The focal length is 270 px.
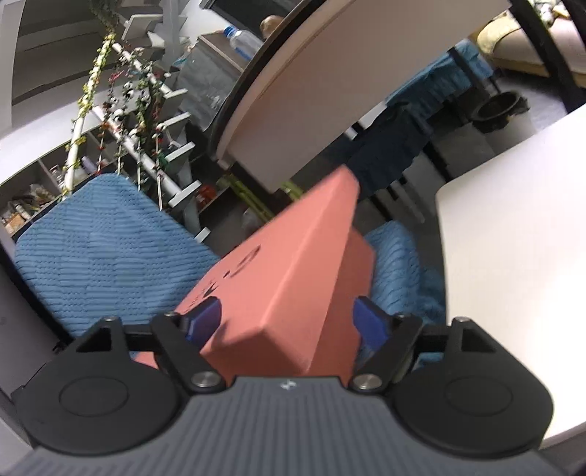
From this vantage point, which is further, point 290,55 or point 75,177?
point 75,177

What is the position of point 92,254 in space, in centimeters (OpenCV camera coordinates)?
(-38.7, 3.5, 44.4)

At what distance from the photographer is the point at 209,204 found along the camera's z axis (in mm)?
2327

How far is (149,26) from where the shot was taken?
62.84 inches

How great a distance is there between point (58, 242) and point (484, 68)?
2.083m

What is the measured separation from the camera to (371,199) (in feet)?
3.944

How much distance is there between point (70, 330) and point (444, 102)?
216.5cm

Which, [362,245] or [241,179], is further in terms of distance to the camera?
[241,179]

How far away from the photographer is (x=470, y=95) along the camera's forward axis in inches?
49.43

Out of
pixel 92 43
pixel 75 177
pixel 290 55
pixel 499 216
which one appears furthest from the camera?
pixel 92 43

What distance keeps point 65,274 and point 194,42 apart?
2.566 metres

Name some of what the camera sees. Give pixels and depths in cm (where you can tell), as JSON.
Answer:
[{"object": "lid", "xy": [289, 271]}, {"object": "curved counter", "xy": [330, 92], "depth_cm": 42.9}, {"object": "seat cushion", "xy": [99, 249], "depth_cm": 45.8}, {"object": "white table", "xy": [513, 264], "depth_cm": 18.1}]

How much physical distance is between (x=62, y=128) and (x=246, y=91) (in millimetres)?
2230

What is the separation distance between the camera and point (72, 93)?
1.667m

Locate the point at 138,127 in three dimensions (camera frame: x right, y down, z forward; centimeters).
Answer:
(-80.9, -59.6, 125.3)

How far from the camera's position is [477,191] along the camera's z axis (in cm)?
28.9

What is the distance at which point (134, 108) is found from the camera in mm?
1471

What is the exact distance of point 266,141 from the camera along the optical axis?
542 mm
